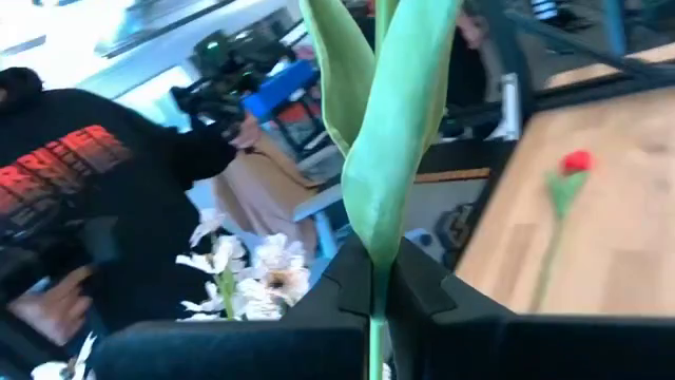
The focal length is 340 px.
Camera distance of the surface at (649,119)? No need to be exact. Tell me briefly.
I'd say 0.59 m.
Which lies at a shorter distance from the camera: the surface at (531,184) or the surface at (630,197)? Tell me briefly.
The surface at (630,197), it seems.
Compared with the surface at (389,250), is the surface at (642,69) farther from the camera? True or false?
True
